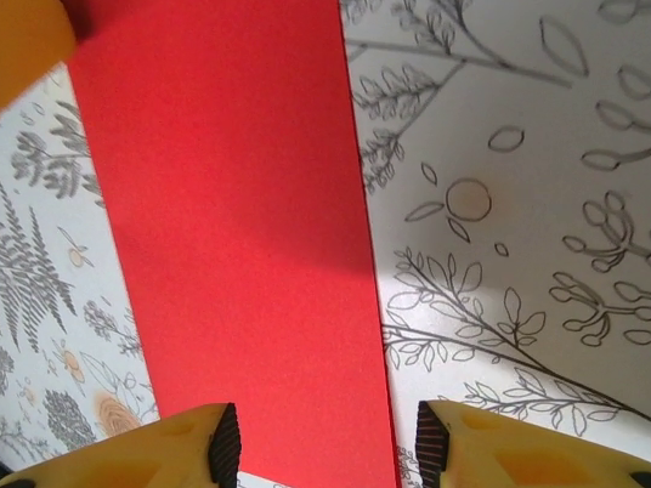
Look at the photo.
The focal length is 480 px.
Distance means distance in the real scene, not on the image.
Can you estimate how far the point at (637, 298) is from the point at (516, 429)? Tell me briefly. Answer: Roughly 1.3 in.
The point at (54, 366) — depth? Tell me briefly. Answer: Looks like 9.5 in.
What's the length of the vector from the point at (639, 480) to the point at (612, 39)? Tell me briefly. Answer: Estimated: 2.5 in.
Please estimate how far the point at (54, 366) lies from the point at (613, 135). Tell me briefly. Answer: Somewhere around 10.3 in.
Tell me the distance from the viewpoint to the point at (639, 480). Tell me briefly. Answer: I'd estimate 2.4 in.
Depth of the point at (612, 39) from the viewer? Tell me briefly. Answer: The depth is 2.9 in.
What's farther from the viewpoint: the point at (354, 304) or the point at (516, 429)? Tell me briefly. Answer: The farther one is the point at (354, 304).
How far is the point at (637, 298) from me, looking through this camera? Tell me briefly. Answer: I'd say 3.3 in.
